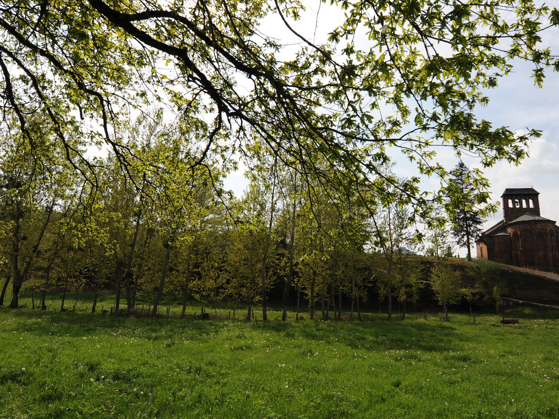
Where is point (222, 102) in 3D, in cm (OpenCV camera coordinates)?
(-91, -185, 654)

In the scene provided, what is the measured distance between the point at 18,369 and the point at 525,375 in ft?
46.9

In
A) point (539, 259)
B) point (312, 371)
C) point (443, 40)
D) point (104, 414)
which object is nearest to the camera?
point (443, 40)

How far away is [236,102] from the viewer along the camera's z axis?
7135 millimetres

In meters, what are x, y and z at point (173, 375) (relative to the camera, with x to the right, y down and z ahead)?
(-2.52, 4.13, 9.77)

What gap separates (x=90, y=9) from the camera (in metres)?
8.61

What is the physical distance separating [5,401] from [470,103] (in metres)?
9.39

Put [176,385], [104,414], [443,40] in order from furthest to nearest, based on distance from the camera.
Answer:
1. [176,385]
2. [104,414]
3. [443,40]

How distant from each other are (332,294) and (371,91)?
2883 centimetres

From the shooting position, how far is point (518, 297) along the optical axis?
49.2 m

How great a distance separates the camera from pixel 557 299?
158ft

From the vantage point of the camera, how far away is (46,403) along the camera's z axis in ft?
24.6

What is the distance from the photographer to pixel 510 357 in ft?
49.1

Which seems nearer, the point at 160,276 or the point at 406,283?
the point at 160,276

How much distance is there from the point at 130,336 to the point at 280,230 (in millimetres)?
15108

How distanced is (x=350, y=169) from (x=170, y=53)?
129 inches

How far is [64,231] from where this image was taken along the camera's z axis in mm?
10934

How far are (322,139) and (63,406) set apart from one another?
6513 mm

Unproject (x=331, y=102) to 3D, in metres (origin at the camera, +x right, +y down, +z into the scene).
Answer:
(0.91, -1.77, 6.01)

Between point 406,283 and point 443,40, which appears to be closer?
point 443,40

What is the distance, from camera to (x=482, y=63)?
15.8 ft

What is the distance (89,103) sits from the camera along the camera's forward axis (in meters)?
9.94
